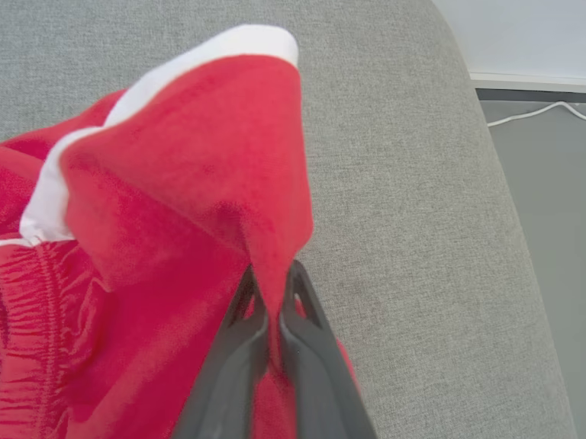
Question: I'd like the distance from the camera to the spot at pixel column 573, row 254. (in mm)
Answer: Approximately 619 mm.

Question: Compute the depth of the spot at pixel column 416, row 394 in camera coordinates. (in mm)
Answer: The depth is 201 mm.

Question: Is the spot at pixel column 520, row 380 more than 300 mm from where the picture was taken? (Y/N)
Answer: N

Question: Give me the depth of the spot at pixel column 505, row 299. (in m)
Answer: 0.236 m.

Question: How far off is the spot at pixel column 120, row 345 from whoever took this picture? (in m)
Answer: Somewhere near 0.136 m.

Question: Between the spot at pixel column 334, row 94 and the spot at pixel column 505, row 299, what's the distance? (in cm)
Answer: About 17.1 cm apart.

